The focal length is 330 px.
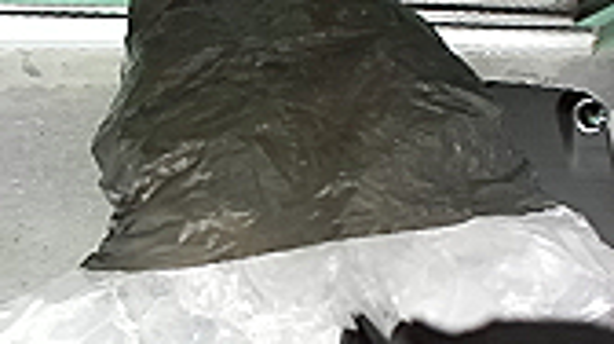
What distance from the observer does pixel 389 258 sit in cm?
15.3

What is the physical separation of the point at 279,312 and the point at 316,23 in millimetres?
170

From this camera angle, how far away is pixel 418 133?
0.560 ft

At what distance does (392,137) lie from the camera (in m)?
0.168

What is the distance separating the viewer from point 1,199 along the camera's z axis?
24.14 inches

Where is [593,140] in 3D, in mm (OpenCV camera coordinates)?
(460, -49, 531)

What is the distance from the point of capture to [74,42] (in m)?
0.638

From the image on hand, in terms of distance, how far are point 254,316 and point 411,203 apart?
87mm

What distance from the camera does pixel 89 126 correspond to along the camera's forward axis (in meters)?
0.645

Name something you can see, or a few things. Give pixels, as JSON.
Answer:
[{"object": "trash bag", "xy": [312, 137]}]

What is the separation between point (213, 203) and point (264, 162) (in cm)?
3.0

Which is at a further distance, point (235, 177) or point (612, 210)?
point (612, 210)

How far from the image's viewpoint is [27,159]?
62.4 cm

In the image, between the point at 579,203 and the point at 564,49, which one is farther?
the point at 564,49

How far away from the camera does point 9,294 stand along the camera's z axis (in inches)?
24.02

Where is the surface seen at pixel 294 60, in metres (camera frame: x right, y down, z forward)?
(-0.008, -0.066, 0.197)

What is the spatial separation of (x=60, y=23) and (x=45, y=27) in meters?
0.027

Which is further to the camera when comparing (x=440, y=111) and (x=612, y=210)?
(x=612, y=210)
